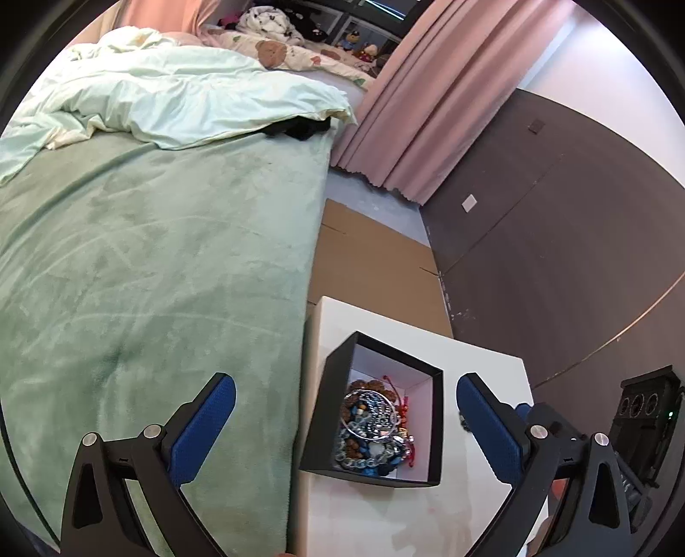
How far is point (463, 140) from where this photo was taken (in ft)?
4.234

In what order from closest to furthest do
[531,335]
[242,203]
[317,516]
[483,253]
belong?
1. [317,516]
2. [242,203]
3. [531,335]
4. [483,253]

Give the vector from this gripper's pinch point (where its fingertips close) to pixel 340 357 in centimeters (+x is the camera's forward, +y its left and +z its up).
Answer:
(9.2, 0.3, -1.6)

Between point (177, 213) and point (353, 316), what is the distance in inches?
10.21

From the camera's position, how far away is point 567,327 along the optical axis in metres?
0.627

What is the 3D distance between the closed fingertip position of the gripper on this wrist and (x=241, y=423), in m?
0.122

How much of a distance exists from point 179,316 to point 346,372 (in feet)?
0.522

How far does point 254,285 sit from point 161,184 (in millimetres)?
219

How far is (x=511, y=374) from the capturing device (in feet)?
1.340

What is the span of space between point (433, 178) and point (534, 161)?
2.400 feet

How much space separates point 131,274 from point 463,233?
140.9 cm

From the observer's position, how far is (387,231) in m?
1.395

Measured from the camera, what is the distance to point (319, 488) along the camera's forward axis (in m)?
0.180

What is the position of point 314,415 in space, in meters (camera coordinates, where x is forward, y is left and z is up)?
(0.211, 0.026, -0.102)

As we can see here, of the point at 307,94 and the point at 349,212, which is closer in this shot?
the point at 307,94

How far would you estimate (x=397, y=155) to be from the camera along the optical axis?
1389 millimetres

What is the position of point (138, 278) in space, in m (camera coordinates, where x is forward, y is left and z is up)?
(0.202, 0.204, 0.019)

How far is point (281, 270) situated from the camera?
302mm

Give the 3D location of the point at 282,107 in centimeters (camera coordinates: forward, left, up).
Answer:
(48.7, 14.5, 44.6)

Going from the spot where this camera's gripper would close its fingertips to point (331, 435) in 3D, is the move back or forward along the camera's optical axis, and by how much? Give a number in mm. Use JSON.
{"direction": "forward", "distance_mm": 33}

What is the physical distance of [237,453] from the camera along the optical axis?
0.170 metres

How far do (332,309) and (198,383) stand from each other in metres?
0.169

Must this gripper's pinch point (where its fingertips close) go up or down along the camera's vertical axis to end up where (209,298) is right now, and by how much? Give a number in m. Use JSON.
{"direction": "up", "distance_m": 0.034}

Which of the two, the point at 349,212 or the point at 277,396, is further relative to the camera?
the point at 349,212

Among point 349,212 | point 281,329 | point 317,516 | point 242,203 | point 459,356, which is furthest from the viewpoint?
point 349,212

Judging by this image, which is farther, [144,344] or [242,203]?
[242,203]

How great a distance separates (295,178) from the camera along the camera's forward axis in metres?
0.444
